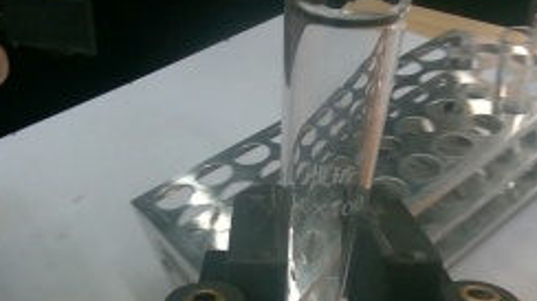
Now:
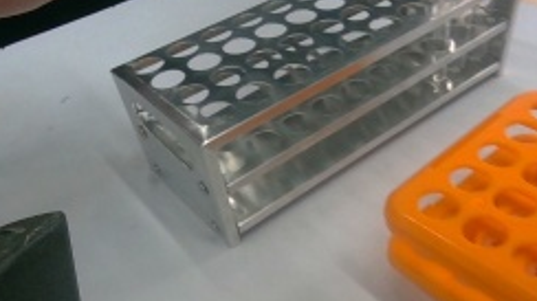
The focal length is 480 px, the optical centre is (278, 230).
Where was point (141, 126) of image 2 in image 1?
[166, 261]
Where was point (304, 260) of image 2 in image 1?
out of view
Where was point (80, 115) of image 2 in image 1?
[95, 219]
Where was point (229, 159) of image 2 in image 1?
out of view
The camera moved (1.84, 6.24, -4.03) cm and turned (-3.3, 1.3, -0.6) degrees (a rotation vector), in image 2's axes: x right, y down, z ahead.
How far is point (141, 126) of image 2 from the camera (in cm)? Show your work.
Match in image 1: (166, 261)
Lens distortion: small
With the camera's turn undone = (166, 261) rotated by (3.3, -1.3, 0.6) degrees = (155, 232)
Shift in y = 232 - 126 = 106 px
Pixels from centre = 232 - 230 = 2 px
Depth = (focal length · move down - pixels from centre · move ahead) / shift = (480 · 6.24 - 2 · (-4.03)) / 106 = (2995.2 - (-8.06)) / 106 = 3003.26 / 106 = 28.3 cm
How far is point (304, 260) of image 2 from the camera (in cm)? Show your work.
Match in image 1: out of view, so can't triangulate
Estimated depth ≈ 25.5 cm
